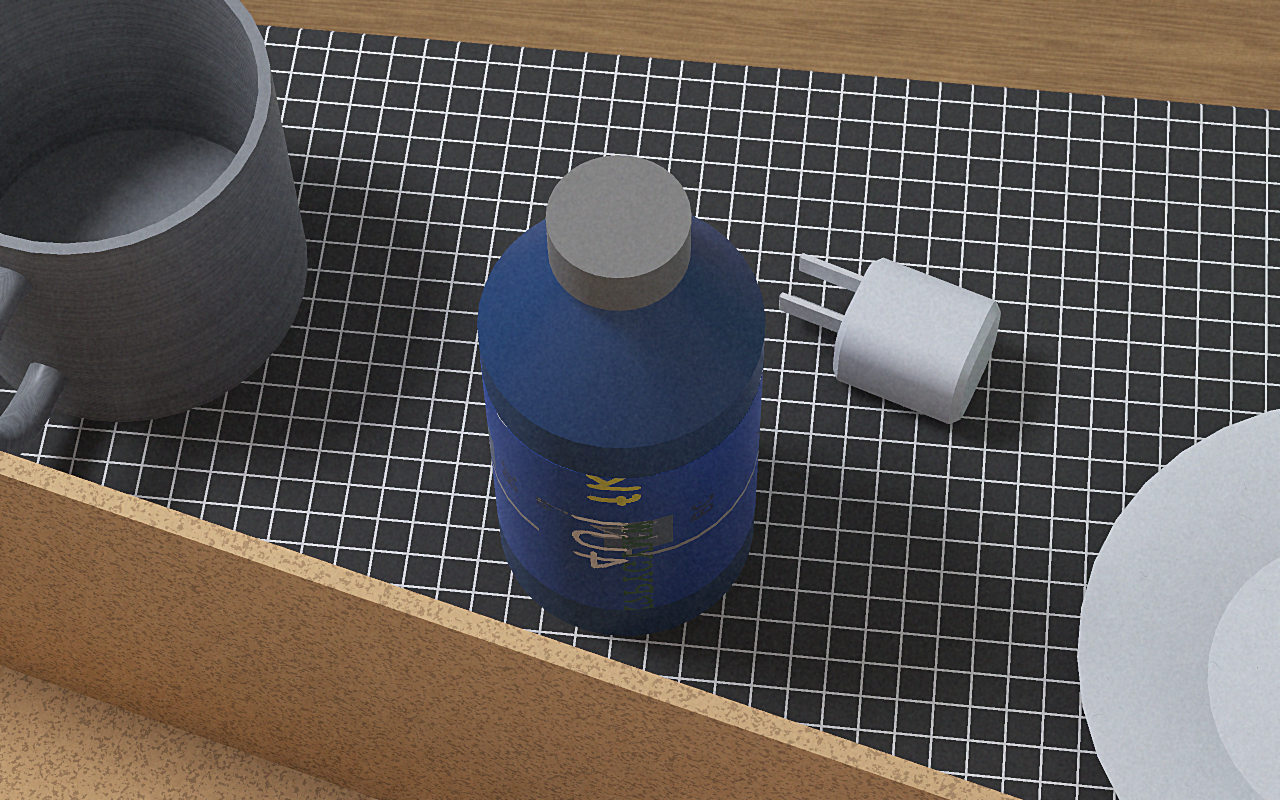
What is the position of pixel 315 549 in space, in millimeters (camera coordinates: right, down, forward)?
(-80, 37, 718)

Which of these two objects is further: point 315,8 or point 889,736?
point 315,8

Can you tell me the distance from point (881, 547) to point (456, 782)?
0.129m

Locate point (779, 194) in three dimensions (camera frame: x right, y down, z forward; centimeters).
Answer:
(3.7, -5.4, 76.7)

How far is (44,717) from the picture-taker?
27.32 inches

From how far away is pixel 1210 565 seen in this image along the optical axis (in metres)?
0.704

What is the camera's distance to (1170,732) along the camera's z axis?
0.682 meters

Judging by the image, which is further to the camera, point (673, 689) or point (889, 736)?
point (889, 736)

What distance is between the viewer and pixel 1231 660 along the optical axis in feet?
2.288

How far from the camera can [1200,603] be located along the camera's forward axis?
0.701 m

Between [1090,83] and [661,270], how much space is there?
3.839 ft

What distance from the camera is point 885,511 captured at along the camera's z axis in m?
0.722

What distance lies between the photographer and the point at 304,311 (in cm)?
75.1

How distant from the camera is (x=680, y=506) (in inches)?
25.64

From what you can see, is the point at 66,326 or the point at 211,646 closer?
the point at 211,646

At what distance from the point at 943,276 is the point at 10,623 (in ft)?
0.830

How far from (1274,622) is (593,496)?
17.7cm
